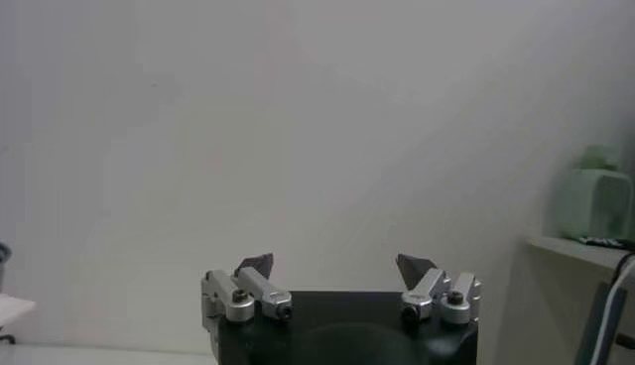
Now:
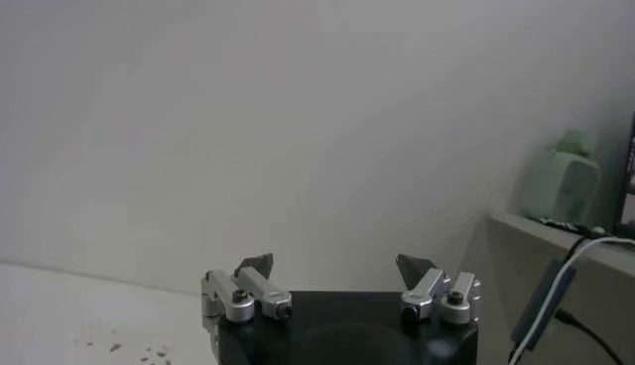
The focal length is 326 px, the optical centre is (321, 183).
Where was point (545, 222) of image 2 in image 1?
[585, 242]
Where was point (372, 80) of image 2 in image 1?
[388, 132]
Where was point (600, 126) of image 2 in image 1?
[621, 138]
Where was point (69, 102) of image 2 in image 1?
[126, 192]
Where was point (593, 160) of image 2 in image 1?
[622, 172]
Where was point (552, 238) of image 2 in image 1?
[595, 259]
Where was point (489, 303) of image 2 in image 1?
[545, 331]
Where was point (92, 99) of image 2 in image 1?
[145, 187]
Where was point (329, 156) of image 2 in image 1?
[359, 206]
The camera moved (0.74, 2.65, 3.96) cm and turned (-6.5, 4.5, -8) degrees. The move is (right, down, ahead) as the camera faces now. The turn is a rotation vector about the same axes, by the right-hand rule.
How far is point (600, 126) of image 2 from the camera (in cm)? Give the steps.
In image 1: (621, 138)
Lens distortion: small
Without the rotation = (621, 138) rotated by (6.5, -4.5, 8) degrees = (586, 143)
Disparity in y = 143 - 126 = 17 px
Pixels from centre = 143 - 183 = -40 px
Depth = (focal length · move down - pixels from centre · move ahead) / disparity = (326 · 2.65 - (-40) · 3.96) / 17 = (863.9 - (-158.4)) / 17 = 1022.3 / 17 = 60.1 cm
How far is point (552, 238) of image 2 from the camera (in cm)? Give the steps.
In image 1: (595, 259)
Lens distortion: small
Without the rotation = (595, 259) rotated by (6.5, -4.5, 8) degrees = (539, 250)
Disparity in x = 539 - 552 = -13 px
Pixels from centre = 539 - 321 = 218 px
Depth = (focal length · move right - pixels from centre · move ahead) / disparity = (326 · 0.74 - 218 · 3.96) / (-13) = (241.24 - 863.28) / (-13) = -622.04 / (-13) = 47.8 cm
